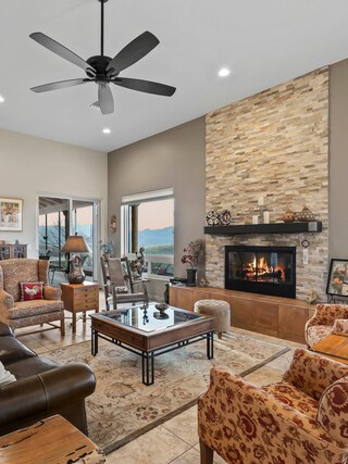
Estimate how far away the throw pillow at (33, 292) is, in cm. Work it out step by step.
Edges: (20, 291), (43, 291)
Real size: about 31.4 cm
Apparent size = 43 - 20 = 23 px
Focal length: about 310 px
Depth = focal length * real size / apparent size = 310 * 31.4 / 23 = 423.2 cm
